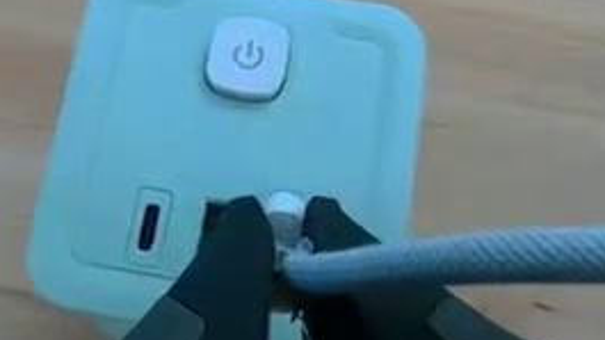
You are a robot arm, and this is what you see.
Input: Suppose the power button @ [247, 60] stays put and the pale power cube @ [149, 60] is blown away from it. Would the pale power cube @ [149, 60] drift to the right in the photo?
1. no
2. yes
Output: 1
Input: If the wrist rolled 180 degrees so the camera is upside down, would the pale power cube @ [149, 60] show up to the left or right of the power button @ [247, 60]?
1. left
2. right
Output: 2
